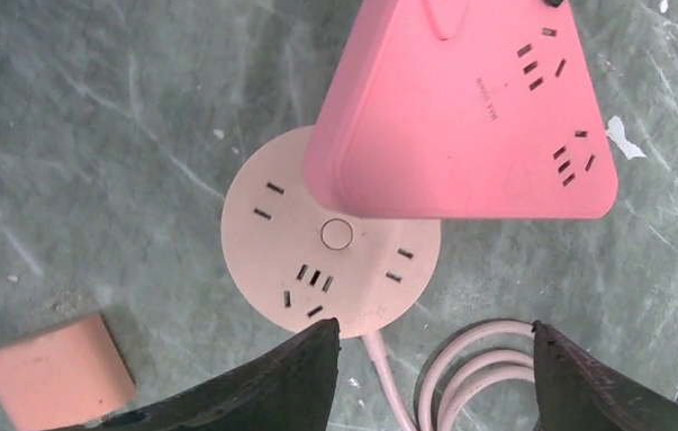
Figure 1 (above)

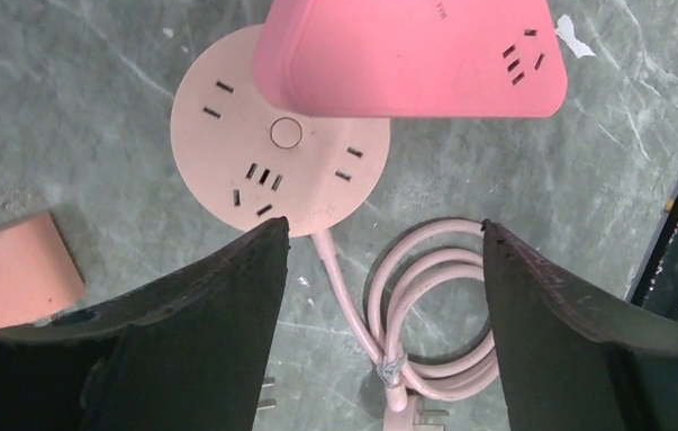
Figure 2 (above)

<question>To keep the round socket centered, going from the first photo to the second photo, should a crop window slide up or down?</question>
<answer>up</answer>
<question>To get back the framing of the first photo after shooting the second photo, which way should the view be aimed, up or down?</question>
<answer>up</answer>
